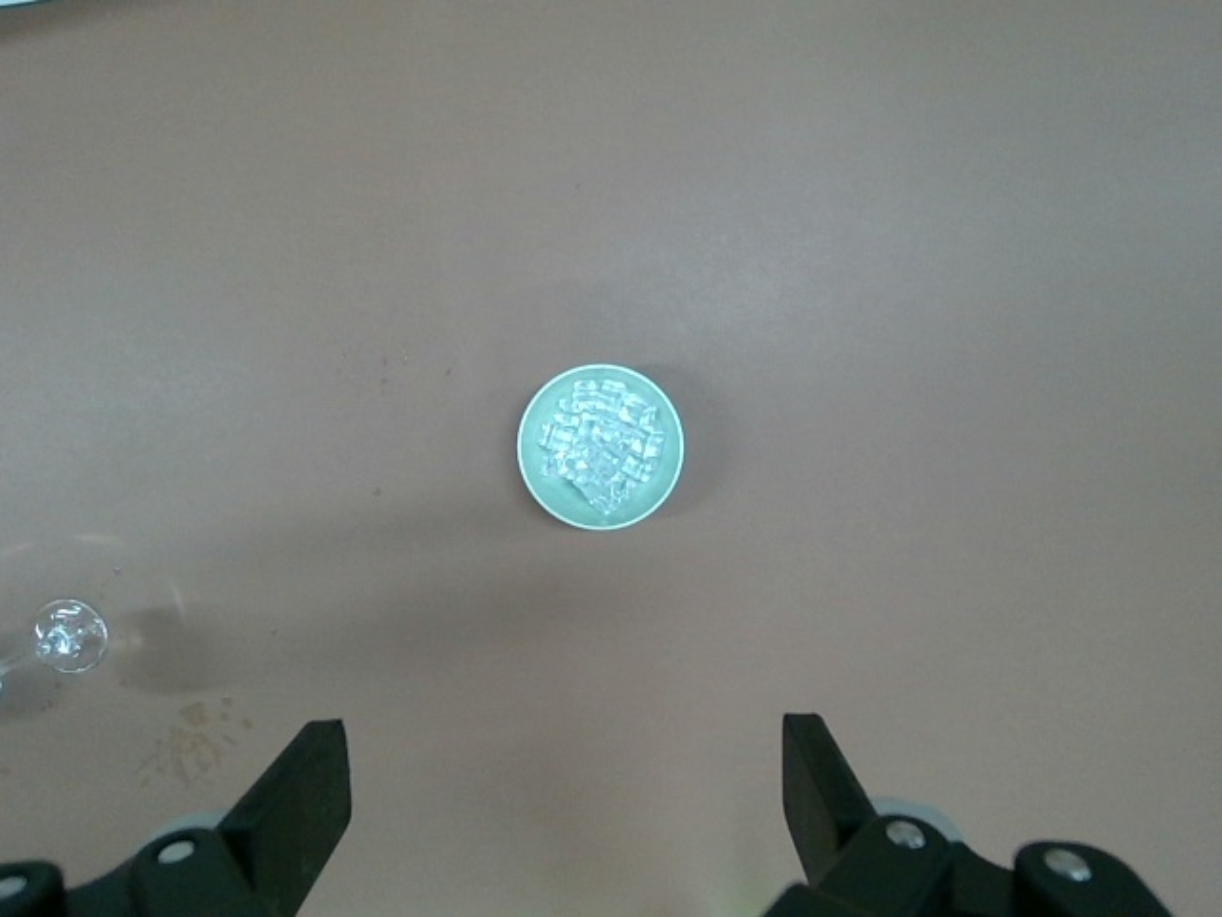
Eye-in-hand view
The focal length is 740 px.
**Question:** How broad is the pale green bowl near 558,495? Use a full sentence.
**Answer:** From the image, the width of the pale green bowl near 558,495 is estimated at 0.13 m.

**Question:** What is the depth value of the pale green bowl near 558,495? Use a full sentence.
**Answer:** The pale green bowl near 558,495 is at a depth of 0.62 m.

